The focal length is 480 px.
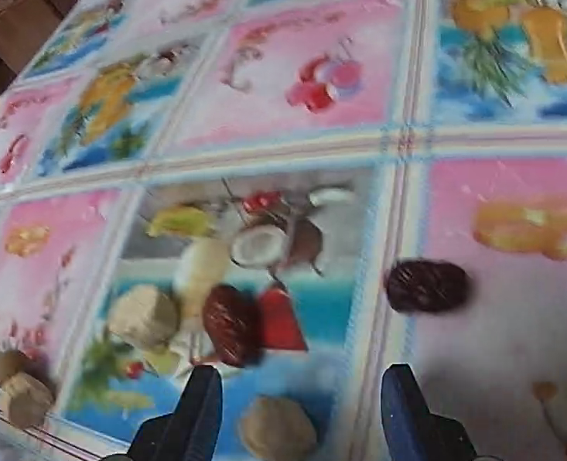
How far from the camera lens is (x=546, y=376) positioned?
0.120 meters

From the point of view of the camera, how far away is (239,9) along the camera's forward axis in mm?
332

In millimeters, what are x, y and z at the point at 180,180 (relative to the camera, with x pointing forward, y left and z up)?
(237, 52, 26)

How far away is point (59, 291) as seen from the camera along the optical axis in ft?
0.767

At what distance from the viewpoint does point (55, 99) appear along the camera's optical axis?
39.2 cm

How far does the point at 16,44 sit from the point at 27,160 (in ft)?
4.640

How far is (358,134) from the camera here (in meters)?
0.205

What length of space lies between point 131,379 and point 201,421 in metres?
0.100

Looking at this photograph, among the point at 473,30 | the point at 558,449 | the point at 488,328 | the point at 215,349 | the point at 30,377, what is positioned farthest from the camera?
the point at 473,30

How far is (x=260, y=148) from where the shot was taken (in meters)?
0.227

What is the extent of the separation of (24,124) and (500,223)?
0.407m

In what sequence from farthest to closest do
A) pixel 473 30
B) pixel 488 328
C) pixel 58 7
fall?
1. pixel 58 7
2. pixel 473 30
3. pixel 488 328

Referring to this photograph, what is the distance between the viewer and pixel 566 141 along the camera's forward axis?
16.0 cm

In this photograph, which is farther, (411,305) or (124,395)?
(124,395)

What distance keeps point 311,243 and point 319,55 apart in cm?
12.5

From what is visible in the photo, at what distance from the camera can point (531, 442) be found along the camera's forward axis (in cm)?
11.2

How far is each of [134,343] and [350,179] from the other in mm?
109

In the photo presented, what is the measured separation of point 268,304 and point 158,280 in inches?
2.31

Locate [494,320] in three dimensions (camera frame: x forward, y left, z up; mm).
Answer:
(137, -66, -28)

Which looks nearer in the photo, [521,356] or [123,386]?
[521,356]

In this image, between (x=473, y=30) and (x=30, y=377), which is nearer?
(x=30, y=377)

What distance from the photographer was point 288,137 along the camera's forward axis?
22.2 cm

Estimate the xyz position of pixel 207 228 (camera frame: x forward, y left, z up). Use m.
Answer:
(0.210, 0.034, 0.001)
